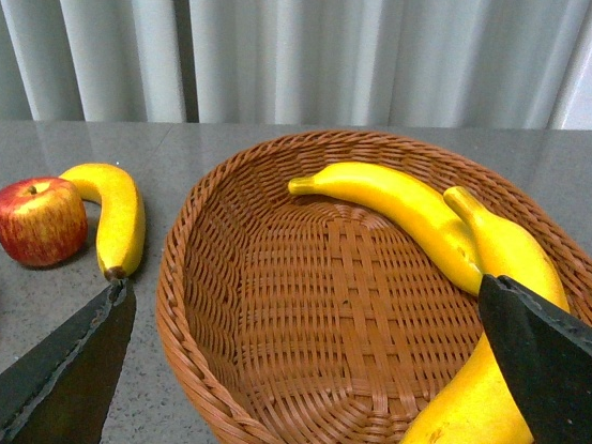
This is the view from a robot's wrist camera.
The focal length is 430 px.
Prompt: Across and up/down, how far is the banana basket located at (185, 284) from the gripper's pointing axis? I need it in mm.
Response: 52 left, then 103 down

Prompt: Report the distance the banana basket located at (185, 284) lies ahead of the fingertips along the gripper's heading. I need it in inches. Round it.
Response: 5

